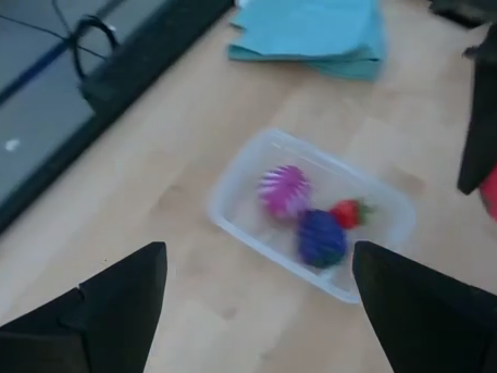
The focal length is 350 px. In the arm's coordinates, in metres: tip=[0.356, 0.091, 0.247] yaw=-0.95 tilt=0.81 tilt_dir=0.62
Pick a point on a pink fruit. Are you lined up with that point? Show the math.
Pink fruit: at (285, 184)
Going straight down, the gripper lands at: (242, 336)
Offset right in the image ≈ 0.044 m
Offset up in the image ≈ 0.141 m
Image right, in the arm's axes = (cos(yaw), sin(yaw)) = (cos(-0.95), sin(-0.95)) = (0.582, -0.813)
Image up, in the arm's axes = (-sin(yaw), cos(yaw)) = (0.813, 0.582)
Move = offset right * image right + offset up * image up = 0.044 * (0.582, -0.813) + 0.141 * (0.813, 0.582) = (0.140, 0.046) m
Target = tip + move = (0.356, 0.091) + (0.140, 0.046) = (0.496, 0.137) m
Distance to move = sqrt(0.140^2 + 0.046^2) = 0.147 m
Lined up (within 0.02 m)? 0.147 >= 0.02, so no
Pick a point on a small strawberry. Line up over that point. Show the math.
Small strawberry: at (350, 211)
Going straight down, the gripper lands at: (242, 336)
Offset right in the image ≈ 0.110 m
Offset up in the image ≈ 0.114 m
Image right, in the arm's axes = (cos(yaw), sin(yaw)) = (cos(-0.95), sin(-0.95)) = (0.582, -0.813)
Image up, in the arm's axes = (-sin(yaw), cos(yaw)) = (0.813, 0.582)
Move = offset right * image right + offset up * image up = 0.110 * (0.582, -0.813) + 0.114 * (0.813, 0.582) = (0.157, -0.023) m
Target = tip + move = (0.356, 0.091) + (0.157, -0.023) = (0.513, 0.068) m
Distance to move = sqrt(0.157^2 + (-0.023)^2) = 0.159 m
Already lined up (within 0.02 m)? 0.159 >= 0.02, so no
